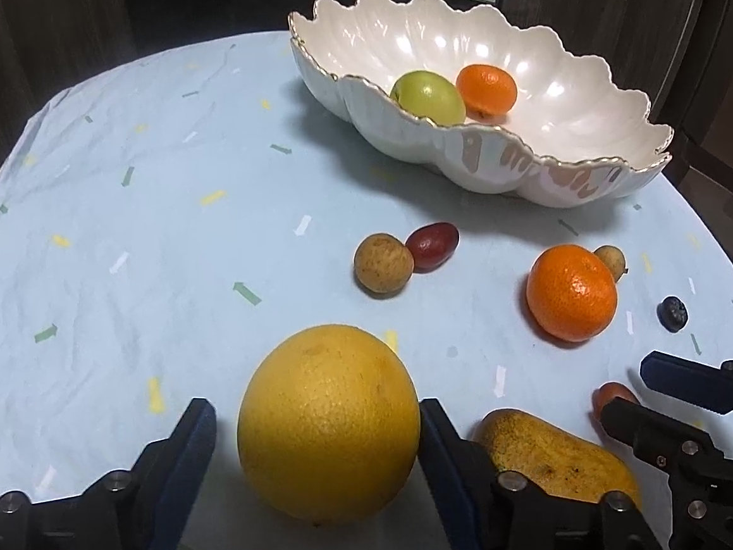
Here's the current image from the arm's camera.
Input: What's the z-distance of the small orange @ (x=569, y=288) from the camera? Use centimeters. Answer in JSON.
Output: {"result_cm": 14}
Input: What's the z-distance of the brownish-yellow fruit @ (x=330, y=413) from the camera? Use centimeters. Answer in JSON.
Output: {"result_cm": 9}
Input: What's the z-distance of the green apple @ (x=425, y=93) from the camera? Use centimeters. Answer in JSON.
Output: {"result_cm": 19}
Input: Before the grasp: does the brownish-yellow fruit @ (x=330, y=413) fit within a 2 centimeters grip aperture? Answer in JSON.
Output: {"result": false}
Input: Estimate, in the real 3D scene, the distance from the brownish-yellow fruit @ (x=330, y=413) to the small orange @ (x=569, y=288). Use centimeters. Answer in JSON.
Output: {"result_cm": 12}
